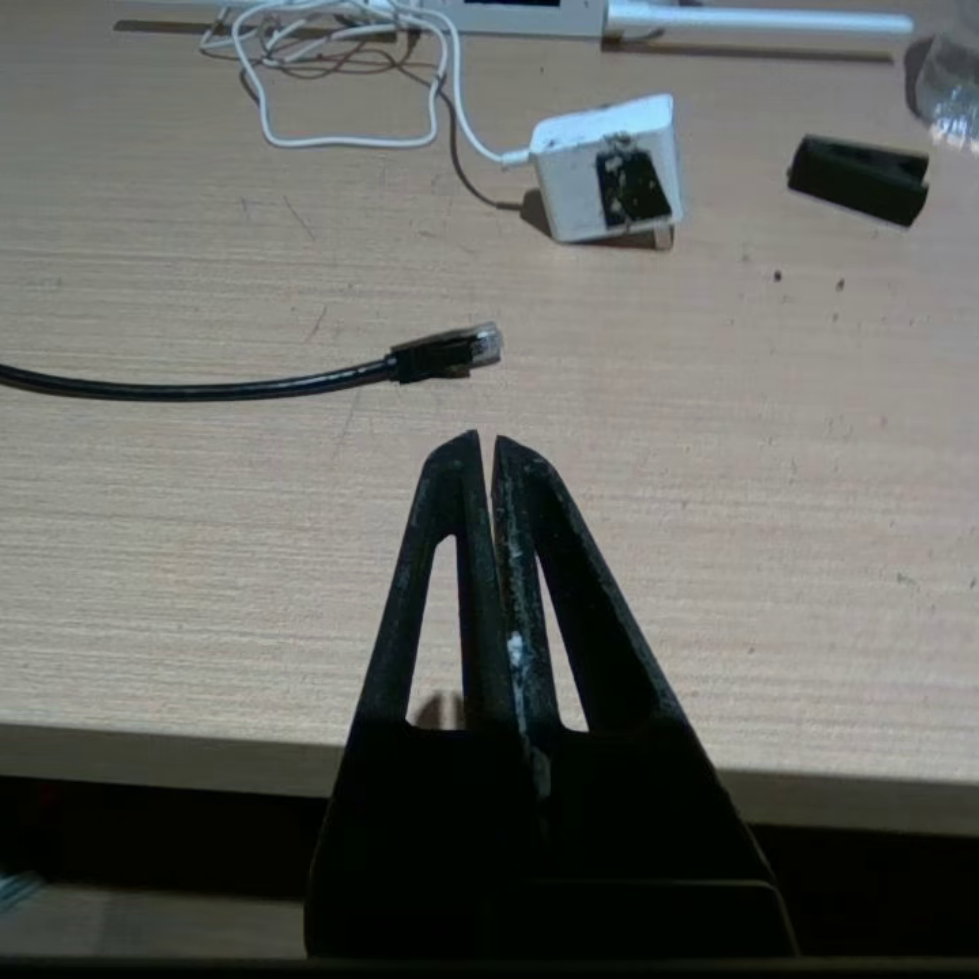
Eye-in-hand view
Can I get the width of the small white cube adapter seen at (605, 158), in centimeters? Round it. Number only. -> 6
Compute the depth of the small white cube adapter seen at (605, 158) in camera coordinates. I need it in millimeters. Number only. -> 387
